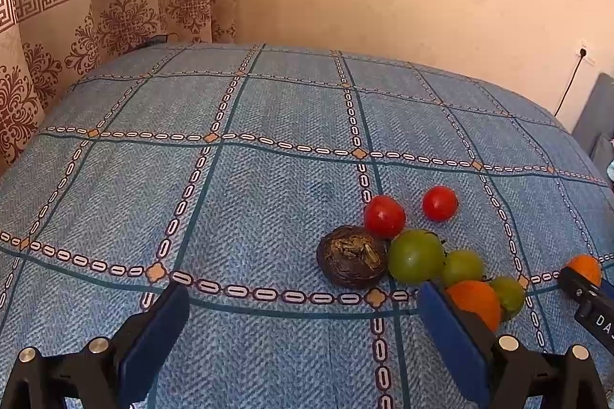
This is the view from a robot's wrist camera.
To reach the dark brown fruit @ (349, 254), the blue checked cloth @ (206, 166) would have to move horizontally in the image, toward the right.
If the blue checked cloth @ (206, 166) were picked up and set down at the green tomato @ (415, 252), it would have traveled across the image to the right.
Pushing the blue checked cloth @ (206, 166) to the orange @ (476, 297) moves it, in depth from the camera, closer
In image terms, the vertical direction the blue checked cloth @ (206, 166) must move to reach the dark brown fruit @ (349, 254) is down.
direction to move the orange @ (476, 297) to reach the dark brown fruit @ (349, 254), left or right: left
